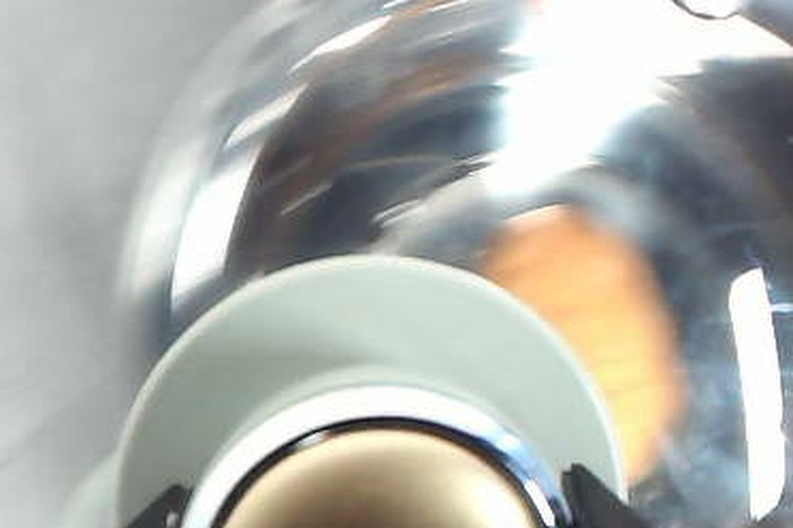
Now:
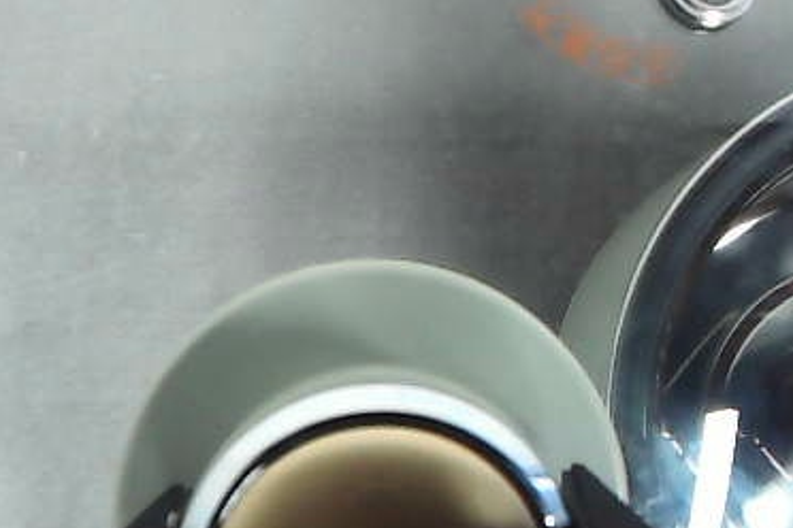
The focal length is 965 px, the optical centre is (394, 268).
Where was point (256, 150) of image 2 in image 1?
out of view
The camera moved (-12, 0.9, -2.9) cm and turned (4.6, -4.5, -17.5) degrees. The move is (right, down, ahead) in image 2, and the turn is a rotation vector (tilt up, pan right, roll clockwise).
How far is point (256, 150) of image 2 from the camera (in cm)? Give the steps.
In image 1: out of view, so can't triangulate
Estimated depth ~ 45.7 cm
